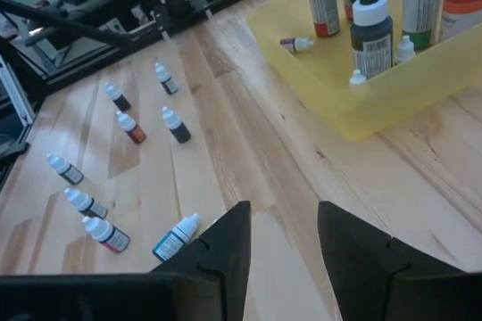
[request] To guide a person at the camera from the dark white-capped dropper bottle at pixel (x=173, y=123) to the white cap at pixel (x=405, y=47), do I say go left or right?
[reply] right
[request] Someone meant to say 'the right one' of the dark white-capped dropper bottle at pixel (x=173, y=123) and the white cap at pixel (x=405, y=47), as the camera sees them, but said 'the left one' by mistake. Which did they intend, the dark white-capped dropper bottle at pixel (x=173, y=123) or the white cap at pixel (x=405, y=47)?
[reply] the white cap
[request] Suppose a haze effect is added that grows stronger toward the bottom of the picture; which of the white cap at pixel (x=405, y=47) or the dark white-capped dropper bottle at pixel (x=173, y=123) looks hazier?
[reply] the dark white-capped dropper bottle
